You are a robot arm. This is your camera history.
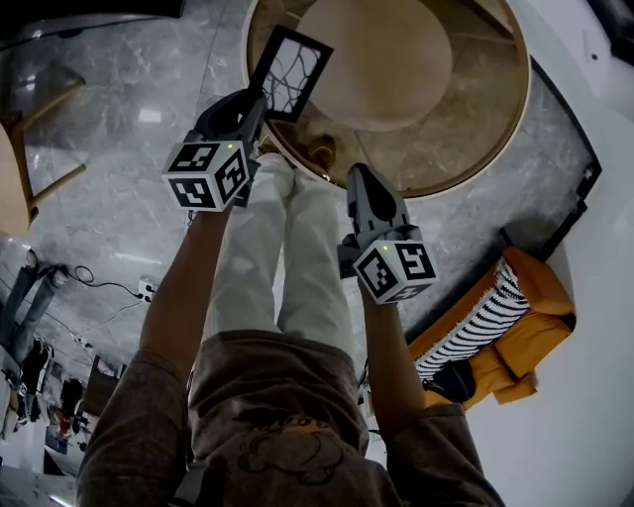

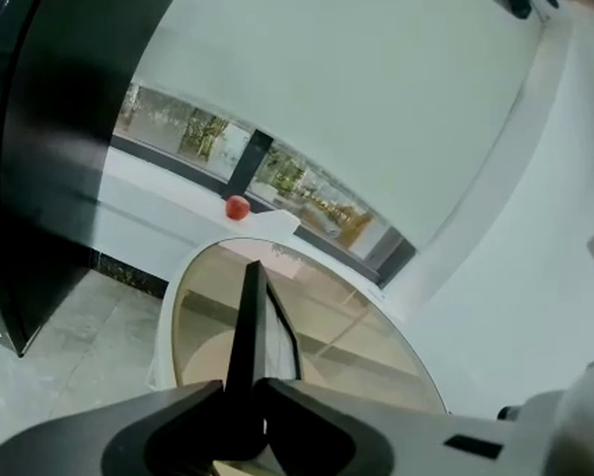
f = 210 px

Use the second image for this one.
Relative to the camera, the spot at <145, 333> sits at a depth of 473 millimetres.
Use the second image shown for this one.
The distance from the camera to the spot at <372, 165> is 790 millimetres.
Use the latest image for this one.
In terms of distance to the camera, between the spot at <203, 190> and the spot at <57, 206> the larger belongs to the spot at <203, 190>.
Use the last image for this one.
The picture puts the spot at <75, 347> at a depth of 291 millimetres.
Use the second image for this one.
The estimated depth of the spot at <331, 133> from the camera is 715 millimetres.
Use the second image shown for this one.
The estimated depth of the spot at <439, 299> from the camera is 893 millimetres.
